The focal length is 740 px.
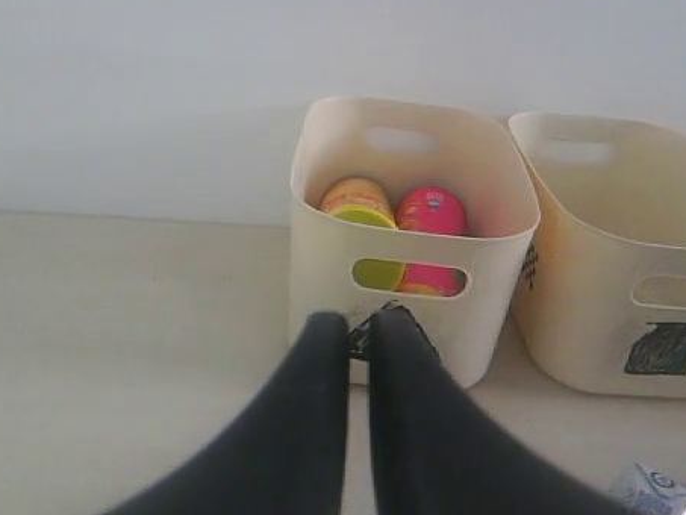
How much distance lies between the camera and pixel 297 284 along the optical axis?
537 millimetres

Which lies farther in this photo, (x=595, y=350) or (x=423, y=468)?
(x=595, y=350)

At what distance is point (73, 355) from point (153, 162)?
215 mm

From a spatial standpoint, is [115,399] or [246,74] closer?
[115,399]

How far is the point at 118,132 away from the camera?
26.95 inches

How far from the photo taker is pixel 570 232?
0.525m

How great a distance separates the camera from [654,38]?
66.0 cm

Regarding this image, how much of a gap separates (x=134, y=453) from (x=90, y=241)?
0.852ft

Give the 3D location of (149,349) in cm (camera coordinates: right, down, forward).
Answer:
(-14.5, 6.8, 57.4)

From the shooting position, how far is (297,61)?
0.655 metres

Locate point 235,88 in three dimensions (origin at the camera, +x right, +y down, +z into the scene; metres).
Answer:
(-0.097, -0.153, 0.666)

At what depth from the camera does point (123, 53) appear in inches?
25.36

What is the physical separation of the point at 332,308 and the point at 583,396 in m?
0.215

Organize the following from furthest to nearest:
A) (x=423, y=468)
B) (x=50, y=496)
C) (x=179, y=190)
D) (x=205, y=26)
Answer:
(x=179, y=190), (x=205, y=26), (x=50, y=496), (x=423, y=468)

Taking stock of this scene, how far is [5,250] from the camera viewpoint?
0.662 meters

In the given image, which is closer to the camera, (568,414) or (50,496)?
(50,496)

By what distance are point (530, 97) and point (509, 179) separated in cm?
13.5

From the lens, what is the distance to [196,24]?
2.074 feet

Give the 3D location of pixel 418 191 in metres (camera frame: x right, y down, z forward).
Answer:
(0.071, -0.062, 0.698)

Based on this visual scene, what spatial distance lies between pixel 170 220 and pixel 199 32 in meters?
0.191

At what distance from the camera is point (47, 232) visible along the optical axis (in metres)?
0.692

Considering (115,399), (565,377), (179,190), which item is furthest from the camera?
(179,190)

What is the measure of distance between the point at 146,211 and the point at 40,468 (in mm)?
309
